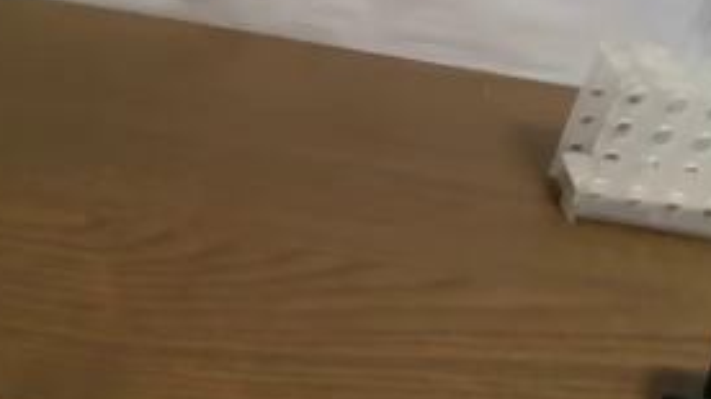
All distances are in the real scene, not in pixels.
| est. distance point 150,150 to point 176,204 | 2.1 in |
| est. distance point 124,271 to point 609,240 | 10.6 in |
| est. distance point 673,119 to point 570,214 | 3.0 in |
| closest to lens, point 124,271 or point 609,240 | point 124,271 |
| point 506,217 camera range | 19.2 in |
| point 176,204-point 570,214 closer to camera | point 176,204 |
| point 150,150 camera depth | 18.3 in |
